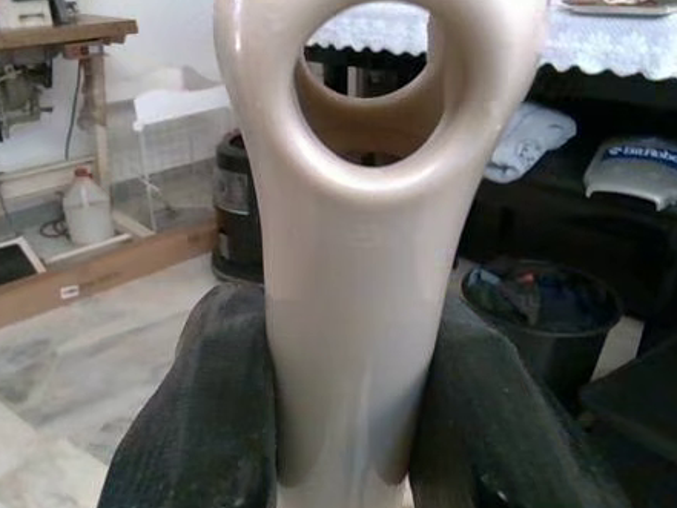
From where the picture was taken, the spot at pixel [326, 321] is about 6.7 centimeters away.
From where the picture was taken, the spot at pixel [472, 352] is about 7.7 centimeters away.
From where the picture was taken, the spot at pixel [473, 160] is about 6.2 centimeters away.
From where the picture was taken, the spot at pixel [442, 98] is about 6.5 centimeters away.
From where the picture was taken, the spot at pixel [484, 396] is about 7.0 centimeters away.
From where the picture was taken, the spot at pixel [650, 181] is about 111.7 centimeters away.
